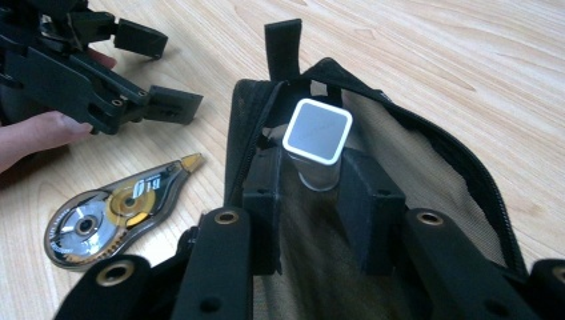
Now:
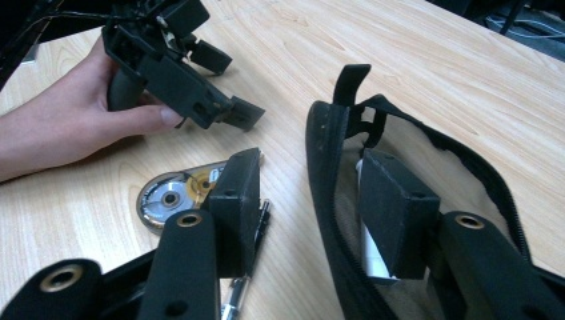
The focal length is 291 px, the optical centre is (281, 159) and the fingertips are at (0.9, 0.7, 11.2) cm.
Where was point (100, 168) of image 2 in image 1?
[17, 193]
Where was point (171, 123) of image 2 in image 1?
[80, 130]
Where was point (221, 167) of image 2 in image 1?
[149, 176]
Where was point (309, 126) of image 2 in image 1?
[233, 112]
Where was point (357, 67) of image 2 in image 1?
[285, 25]
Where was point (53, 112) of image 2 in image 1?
out of view
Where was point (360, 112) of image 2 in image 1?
[308, 85]
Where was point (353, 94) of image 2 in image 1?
[294, 61]
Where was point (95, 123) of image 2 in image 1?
out of view
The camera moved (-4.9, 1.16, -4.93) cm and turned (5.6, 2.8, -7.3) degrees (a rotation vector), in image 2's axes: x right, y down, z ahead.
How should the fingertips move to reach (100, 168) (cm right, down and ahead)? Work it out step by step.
Same point in image 1: (17, 193)
Lens distortion: small
With the camera's turn undone = (17, 193) rotated by (-5.6, -2.8, 7.3) degrees = (-18, 187)
Parallax in x = -18 - 100 = -118 px
Pixels from centre = -18 - 281 = -299 px
Depth = (focal length * move right - pixels from centre * move ahead) / parallax = (291 * (-4.9) - (-299) * (-4.93)) / (-118) = (-1425.9 - 1474.07) / (-118) = -2899.97 / (-118) = 24.6 cm
Right of the camera ≈ -15.5 cm
Down from the camera ≈ 0.8 cm
Offset = (right, down, depth) - fingertips = (-15.5, 0.8, 24.6) - (0.9, 0.7, 11.2) = (-16.4, 0.1, 13.4) cm
Between the fingers? no
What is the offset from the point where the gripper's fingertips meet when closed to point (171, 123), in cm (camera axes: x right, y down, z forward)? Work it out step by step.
Same point in image 1: (80, 130)
Lens distortion: small
With the camera's turn undone = (80, 130) rotated by (-5.6, -2.8, 7.3) degrees = (64, 131)
Parallax in x = 64 - 171 = -107 px
Pixels from centre = 64 - 281 = -217 px
Depth = (focal length * move right - pixels from centre * move ahead) / parallax = (291 * (-4.9) - (-217) * (-4.93)) / (-107) = (-1425.9 - 1069.81) / (-107) = -2495.71 / (-107) = 23.3 cm
Right of the camera ≈ -9.0 cm
Down from the camera ≈ -2.9 cm
Offset = (right, down, depth) - fingertips = (-9.0, -2.9, 23.3) - (0.9, 0.7, 11.2) = (-9.9, -3.6, 12.1) cm
Between the fingers? no
